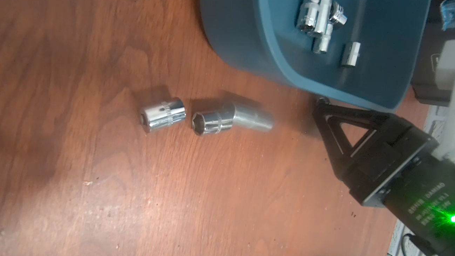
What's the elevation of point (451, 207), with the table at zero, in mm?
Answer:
approximately 127mm
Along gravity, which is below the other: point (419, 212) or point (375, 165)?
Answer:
point (375, 165)
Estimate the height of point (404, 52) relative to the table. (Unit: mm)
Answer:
approximately 57mm
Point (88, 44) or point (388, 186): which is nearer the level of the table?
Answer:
point (88, 44)
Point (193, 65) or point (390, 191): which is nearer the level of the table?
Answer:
point (193, 65)
